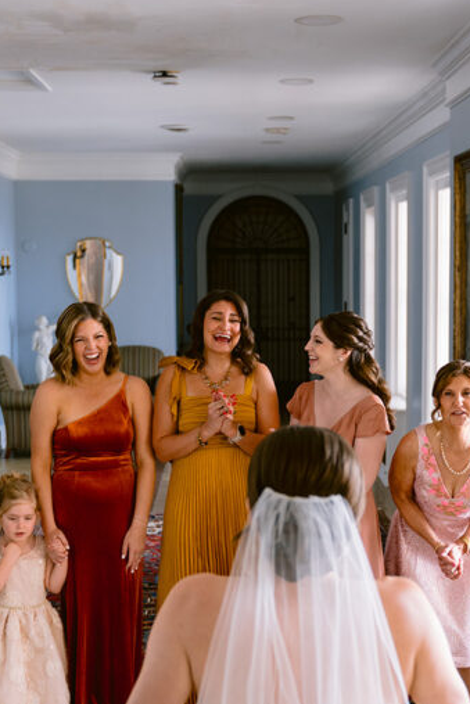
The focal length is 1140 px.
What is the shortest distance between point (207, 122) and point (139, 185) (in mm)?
3053

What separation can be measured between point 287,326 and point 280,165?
2.64 metres

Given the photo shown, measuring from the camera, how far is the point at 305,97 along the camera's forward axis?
8241 mm

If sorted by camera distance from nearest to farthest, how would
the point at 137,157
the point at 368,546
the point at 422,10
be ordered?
the point at 368,546, the point at 422,10, the point at 137,157

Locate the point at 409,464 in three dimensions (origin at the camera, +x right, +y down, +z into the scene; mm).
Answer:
(620, 401, 4039)

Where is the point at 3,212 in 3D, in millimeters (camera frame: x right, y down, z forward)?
(-2437, -1465, 12016)

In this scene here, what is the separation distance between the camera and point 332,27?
576cm

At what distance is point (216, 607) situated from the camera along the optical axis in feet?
5.96

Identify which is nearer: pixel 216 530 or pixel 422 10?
pixel 216 530

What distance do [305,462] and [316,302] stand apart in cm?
1337

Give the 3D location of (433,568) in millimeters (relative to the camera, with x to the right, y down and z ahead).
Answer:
(707, 774, 4049)

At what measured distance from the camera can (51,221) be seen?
12691 millimetres

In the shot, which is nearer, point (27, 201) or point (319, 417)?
point (319, 417)

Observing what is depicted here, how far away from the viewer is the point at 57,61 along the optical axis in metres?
6.74

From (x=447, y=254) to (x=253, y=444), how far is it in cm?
442

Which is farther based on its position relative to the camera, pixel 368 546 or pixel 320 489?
pixel 368 546

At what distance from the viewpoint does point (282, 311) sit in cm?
1538

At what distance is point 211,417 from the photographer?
3.96 meters

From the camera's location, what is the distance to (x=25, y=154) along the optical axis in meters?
12.3

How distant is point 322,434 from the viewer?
5.93ft

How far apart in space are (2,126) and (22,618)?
6.72 meters

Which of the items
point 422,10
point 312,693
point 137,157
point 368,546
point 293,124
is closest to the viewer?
point 312,693

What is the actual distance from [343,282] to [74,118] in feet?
19.1
